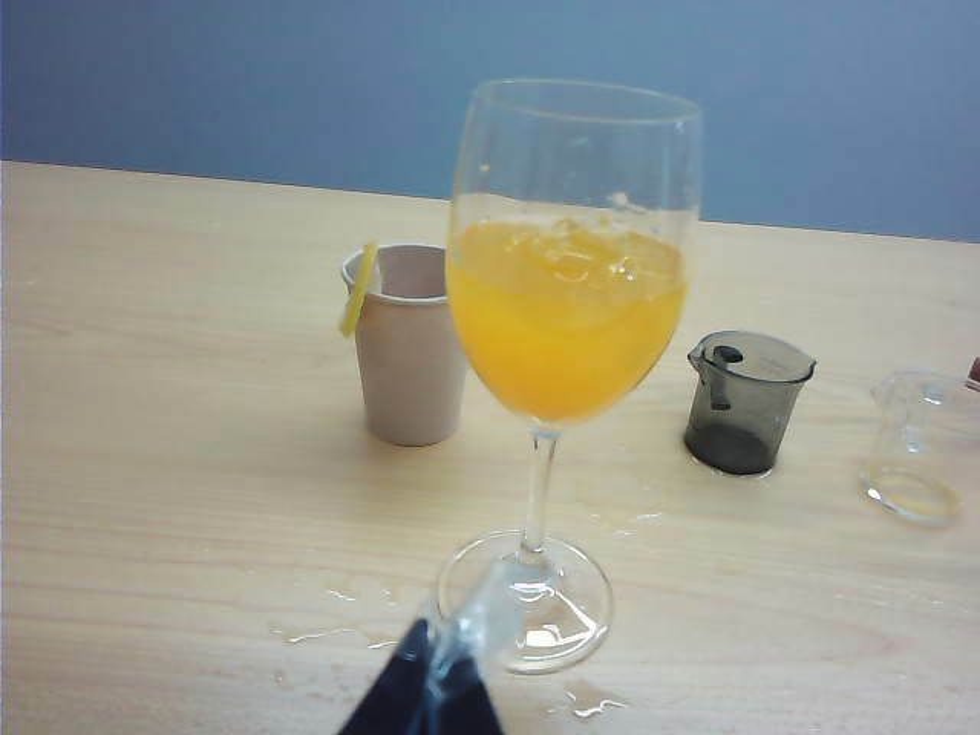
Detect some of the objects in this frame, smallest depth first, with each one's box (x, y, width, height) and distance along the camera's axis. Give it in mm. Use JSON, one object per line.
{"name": "yellow lemon slice", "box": [338, 242, 40, 95], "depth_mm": 321}
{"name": "white paper cup", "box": [341, 242, 126, 204], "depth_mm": 345}
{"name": "black transparent measuring cup", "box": [684, 331, 132, 144], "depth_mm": 348}

